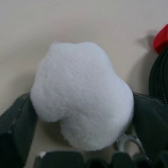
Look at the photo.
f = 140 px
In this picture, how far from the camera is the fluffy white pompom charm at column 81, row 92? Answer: approximately 2.7 in
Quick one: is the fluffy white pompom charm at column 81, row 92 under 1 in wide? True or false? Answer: false
